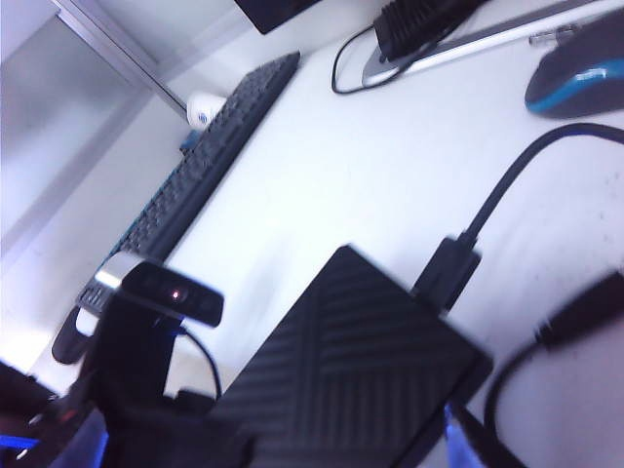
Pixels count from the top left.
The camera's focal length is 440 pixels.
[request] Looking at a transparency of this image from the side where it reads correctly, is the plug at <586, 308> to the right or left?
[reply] right
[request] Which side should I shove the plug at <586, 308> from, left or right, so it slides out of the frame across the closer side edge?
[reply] left
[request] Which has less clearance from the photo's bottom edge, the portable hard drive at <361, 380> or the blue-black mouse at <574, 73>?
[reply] the portable hard drive
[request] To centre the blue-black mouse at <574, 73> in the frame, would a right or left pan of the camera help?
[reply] right
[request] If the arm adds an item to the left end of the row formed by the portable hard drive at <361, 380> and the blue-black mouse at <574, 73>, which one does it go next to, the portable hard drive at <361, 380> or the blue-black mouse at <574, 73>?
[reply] the portable hard drive
